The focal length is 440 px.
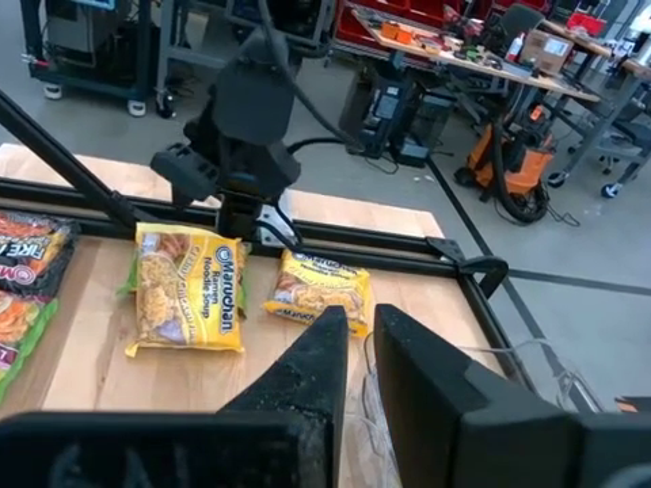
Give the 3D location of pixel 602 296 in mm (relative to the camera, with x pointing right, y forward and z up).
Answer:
(1569, 2495, -296)

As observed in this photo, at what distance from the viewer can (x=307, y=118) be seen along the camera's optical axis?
314.4 centimetres

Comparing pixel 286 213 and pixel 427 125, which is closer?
pixel 286 213

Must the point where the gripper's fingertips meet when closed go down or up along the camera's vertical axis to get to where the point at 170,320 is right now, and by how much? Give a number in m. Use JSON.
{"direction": "down", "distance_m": 0.061}

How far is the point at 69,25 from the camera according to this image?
2236 millimetres

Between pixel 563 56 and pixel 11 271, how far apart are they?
3.753 metres

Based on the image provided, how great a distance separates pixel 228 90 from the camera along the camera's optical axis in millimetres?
332

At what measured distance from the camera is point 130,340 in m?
0.461

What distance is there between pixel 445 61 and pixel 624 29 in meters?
1.391

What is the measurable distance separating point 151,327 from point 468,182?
9.504 ft

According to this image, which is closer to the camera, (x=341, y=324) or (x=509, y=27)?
(x=341, y=324)

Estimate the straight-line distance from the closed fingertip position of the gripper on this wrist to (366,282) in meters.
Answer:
0.502

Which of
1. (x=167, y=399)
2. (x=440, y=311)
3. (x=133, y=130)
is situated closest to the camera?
(x=167, y=399)

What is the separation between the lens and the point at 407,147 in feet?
9.820

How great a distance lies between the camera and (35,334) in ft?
1.373

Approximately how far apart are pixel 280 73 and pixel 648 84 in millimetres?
4028

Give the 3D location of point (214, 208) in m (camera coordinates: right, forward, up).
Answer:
(-0.168, 0.662, 0.054)

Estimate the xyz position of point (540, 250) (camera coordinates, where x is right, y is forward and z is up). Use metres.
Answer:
(1.313, 2.698, -0.038)

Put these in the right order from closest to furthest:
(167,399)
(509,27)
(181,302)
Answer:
(167,399), (181,302), (509,27)

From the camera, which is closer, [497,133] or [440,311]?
[440,311]

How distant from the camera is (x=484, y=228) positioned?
2700 mm

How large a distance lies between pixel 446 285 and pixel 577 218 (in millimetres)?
2987

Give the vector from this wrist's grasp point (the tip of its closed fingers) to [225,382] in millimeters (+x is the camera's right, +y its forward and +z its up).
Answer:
(-113, 348, -127)

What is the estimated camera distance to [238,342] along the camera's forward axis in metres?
0.478

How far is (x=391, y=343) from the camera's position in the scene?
0.087 m

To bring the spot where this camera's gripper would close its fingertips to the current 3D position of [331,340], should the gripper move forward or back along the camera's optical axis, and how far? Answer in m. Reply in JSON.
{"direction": "back", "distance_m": 0.028}

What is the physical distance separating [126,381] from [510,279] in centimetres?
225.6
